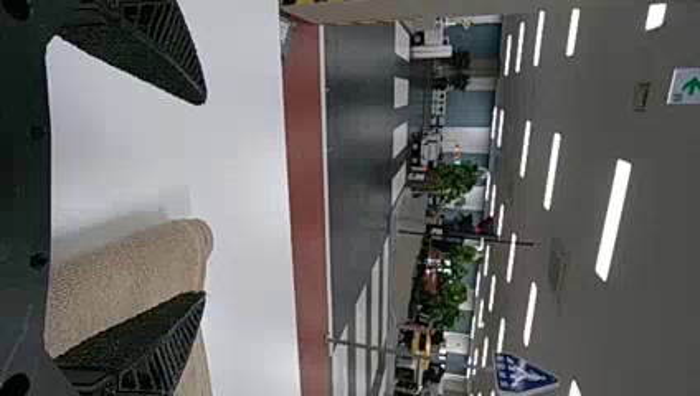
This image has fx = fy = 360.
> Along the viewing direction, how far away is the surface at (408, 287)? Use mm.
9992 mm.
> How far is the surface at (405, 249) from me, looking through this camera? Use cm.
878.6 cm.
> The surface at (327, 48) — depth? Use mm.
3176 mm.
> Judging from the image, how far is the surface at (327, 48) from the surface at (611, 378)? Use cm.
417.2 cm.
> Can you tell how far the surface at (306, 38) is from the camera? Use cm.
266.6 cm.
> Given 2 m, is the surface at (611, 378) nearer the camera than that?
No.
